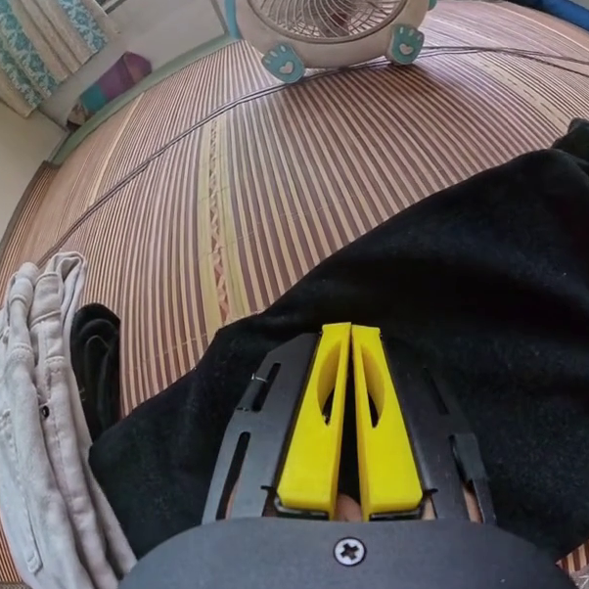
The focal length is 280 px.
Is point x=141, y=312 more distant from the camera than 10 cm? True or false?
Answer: true
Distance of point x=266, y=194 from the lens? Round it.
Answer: about 28 cm
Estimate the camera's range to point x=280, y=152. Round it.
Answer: about 30 cm
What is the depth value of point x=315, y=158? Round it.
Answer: about 28 cm
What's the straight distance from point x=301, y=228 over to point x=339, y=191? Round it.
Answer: about 5 cm
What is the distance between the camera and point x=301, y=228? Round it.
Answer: about 24 cm
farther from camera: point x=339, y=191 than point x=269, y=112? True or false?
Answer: false
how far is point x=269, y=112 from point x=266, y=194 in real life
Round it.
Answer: about 19 cm
